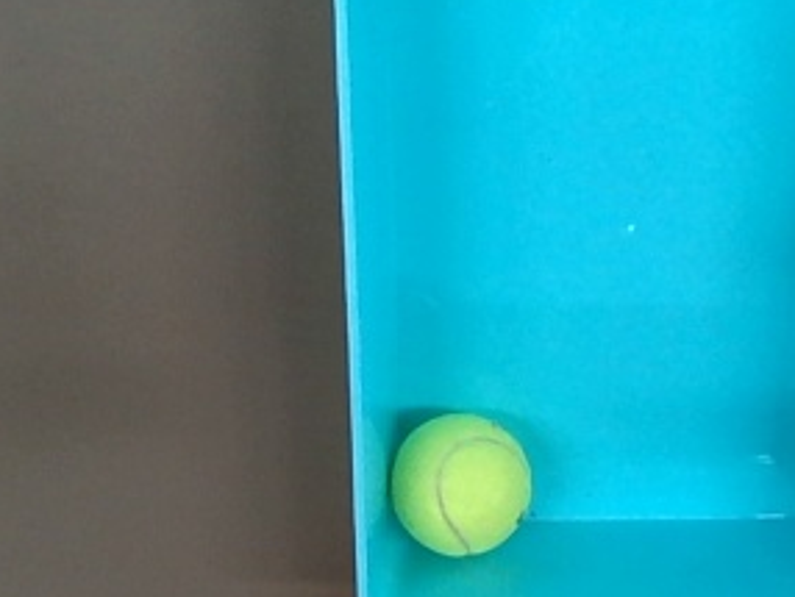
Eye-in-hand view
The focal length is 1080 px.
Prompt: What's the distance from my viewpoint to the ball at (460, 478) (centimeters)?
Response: 48.0 centimeters

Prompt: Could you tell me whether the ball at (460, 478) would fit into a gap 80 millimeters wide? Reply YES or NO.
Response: YES

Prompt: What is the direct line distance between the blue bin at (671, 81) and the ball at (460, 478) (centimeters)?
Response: 20.2 centimeters

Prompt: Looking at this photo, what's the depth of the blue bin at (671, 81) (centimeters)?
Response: 48.5 centimeters

